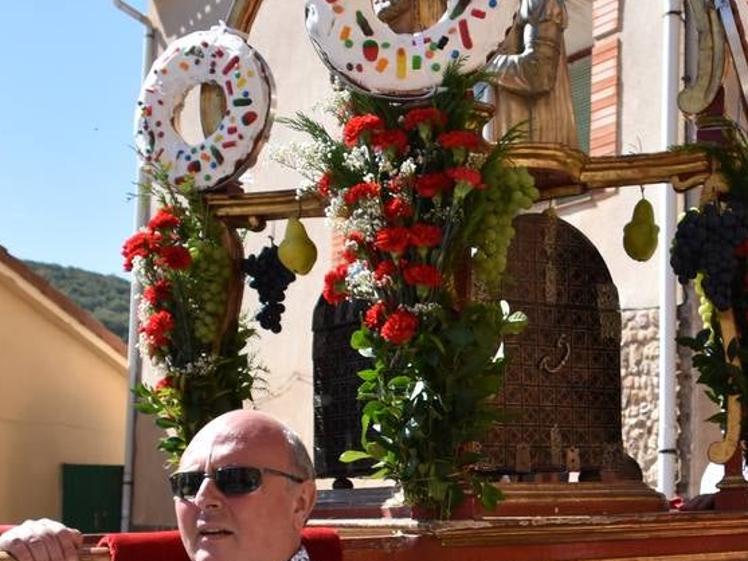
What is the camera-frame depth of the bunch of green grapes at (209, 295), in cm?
456.2
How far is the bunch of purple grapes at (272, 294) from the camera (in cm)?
460.2
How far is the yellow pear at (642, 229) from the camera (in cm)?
441.8
